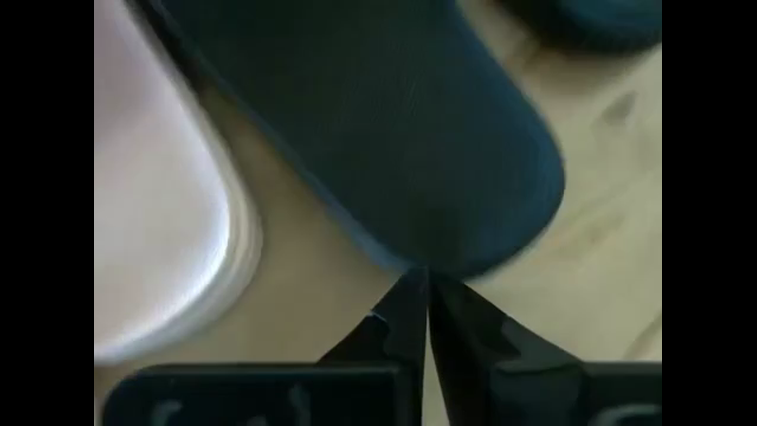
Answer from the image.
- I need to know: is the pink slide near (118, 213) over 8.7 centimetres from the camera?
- yes
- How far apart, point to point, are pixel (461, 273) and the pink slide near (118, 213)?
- The 3D distance between pixel (461, 273) and the pink slide near (118, 213) comes to 11.2 centimetres.
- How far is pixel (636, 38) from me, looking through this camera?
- From the lens, pixel (636, 38) is about 13.7 centimetres away.
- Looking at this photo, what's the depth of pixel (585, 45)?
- The camera's distance to pixel (585, 45) comes out to 14.6 centimetres.
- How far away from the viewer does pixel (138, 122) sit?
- Seen from the camera, pixel (138, 122) lies at a depth of 12.9 centimetres.
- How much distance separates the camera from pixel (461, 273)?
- Pixel (461, 273) is at a depth of 11.1 centimetres.
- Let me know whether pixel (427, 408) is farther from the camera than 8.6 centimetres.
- yes
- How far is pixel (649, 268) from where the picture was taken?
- The picture puts pixel (649, 268) at a depth of 13.8 centimetres.
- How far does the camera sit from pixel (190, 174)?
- The estimated depth of pixel (190, 174) from the camera is 12.4 centimetres.
